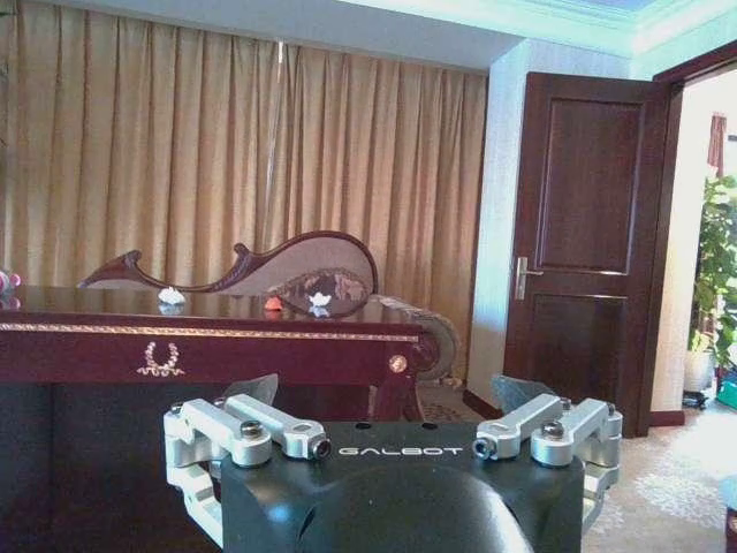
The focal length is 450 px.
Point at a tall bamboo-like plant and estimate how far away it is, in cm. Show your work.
Pixel: (715, 287)
Endpoints: (713, 180), (713, 354)
Size in pixels = 354 - 180 = 174 px
Real size ≈ 124.5 cm
Distance = focal length · real size / size in pixels = 450 · 124.5 / 174 = 322.0 cm
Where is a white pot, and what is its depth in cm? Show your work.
Pixel: (699, 362)
Endpoints: (698, 351), (698, 391)
Size in pixels = 391 - 351 = 40 px
Real size ≈ 28.9 cm
Distance = focal length · real size / size in pixels = 450 · 28.9 / 40 = 325.1 cm
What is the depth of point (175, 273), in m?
2.979
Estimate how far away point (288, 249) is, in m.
2.614
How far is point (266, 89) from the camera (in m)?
3.025
